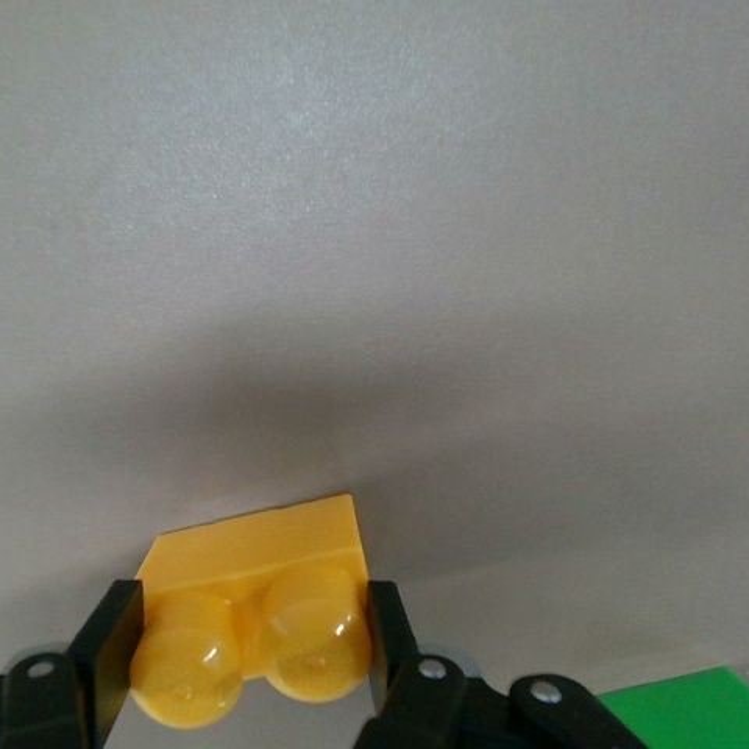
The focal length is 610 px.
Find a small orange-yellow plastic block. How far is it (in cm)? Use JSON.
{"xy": [258, 593], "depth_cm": 14.9}
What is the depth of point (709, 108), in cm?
16.4
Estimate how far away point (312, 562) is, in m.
0.150
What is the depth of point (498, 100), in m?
0.163
